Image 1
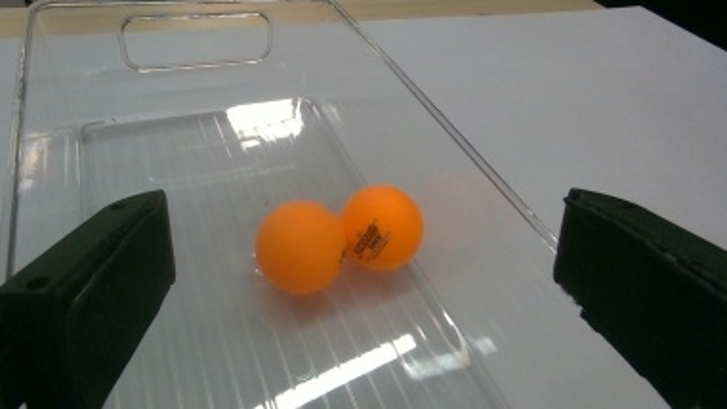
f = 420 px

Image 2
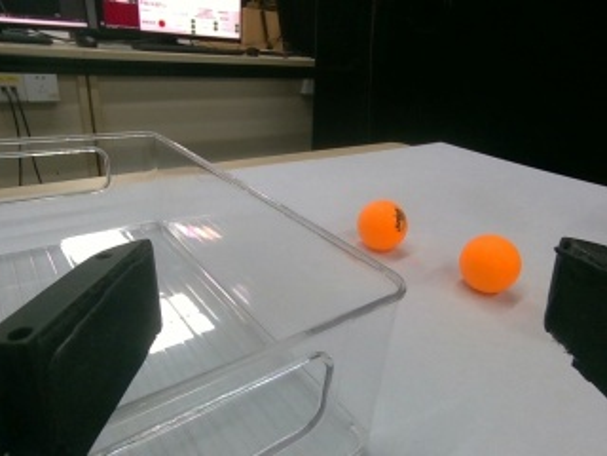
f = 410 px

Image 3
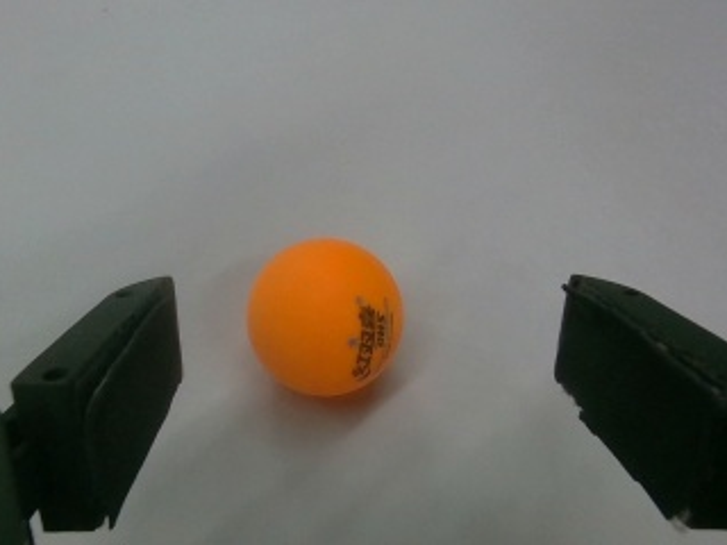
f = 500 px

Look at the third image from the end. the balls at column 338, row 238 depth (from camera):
178mm.
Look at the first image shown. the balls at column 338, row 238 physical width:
38mm.
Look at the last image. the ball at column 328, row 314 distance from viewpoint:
110mm.
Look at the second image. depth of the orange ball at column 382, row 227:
315mm.
